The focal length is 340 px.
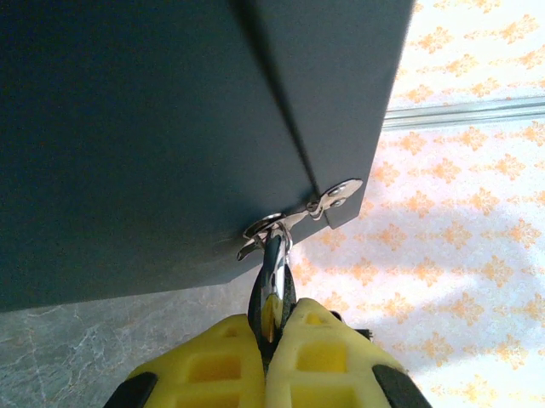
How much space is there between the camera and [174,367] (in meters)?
0.063

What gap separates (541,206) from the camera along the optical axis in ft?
2.142

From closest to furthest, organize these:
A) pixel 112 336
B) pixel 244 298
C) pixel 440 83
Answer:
pixel 112 336
pixel 244 298
pixel 440 83

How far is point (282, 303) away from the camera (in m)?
0.085

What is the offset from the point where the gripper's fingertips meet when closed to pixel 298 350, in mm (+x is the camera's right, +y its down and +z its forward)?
(5, -4, -23)

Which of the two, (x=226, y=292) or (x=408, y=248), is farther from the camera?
(x=408, y=248)

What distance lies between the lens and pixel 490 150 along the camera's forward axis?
2.317 ft

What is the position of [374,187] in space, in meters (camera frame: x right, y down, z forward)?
(0.234, -0.038, 0.739)

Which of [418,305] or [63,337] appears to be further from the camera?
[418,305]

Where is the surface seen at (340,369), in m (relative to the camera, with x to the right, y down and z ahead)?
(0.015, 0.034, 0.068)

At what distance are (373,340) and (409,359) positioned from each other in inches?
2.75

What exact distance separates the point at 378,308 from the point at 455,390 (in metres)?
0.185

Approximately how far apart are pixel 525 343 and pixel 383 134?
48.7 cm

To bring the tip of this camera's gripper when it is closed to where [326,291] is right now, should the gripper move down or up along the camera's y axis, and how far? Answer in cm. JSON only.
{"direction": "down", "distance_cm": 14.4}

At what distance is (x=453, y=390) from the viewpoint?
1.948 feet

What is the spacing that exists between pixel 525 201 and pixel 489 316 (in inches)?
9.58

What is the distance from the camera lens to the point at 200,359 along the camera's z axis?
0.230 ft

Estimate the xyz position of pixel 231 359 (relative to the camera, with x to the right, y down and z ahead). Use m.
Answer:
(-0.008, 0.034, 0.073)

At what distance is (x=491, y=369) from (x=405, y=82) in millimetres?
557

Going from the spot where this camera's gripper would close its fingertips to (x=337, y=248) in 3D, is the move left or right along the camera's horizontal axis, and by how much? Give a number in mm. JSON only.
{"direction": "right", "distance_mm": 147}

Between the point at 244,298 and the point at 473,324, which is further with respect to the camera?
the point at 473,324

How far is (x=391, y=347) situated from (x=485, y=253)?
10.26 inches

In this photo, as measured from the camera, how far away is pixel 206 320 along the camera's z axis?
28.5 centimetres

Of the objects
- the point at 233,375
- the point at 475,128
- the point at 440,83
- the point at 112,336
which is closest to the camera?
the point at 233,375

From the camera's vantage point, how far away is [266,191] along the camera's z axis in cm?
9.0

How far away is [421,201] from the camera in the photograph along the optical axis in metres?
0.707

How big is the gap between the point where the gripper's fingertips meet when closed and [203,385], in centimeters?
3.7
